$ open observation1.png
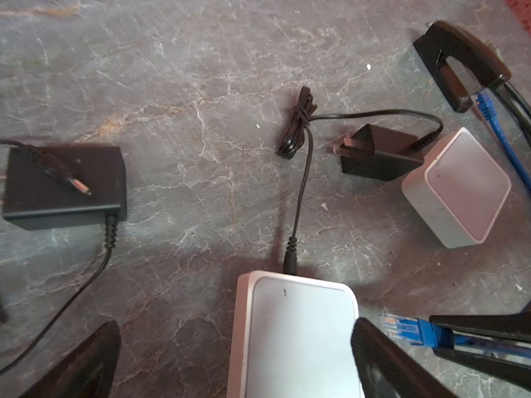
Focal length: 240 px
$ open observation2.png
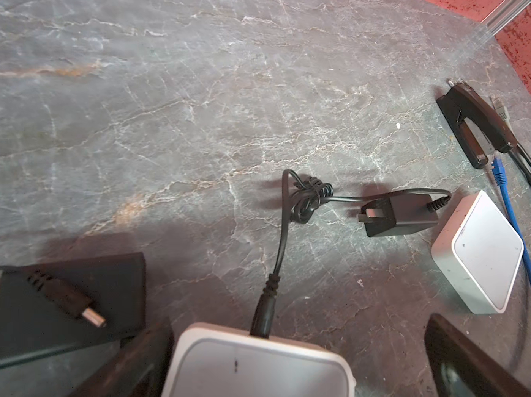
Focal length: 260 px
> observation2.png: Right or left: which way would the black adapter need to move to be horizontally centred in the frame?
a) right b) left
b)
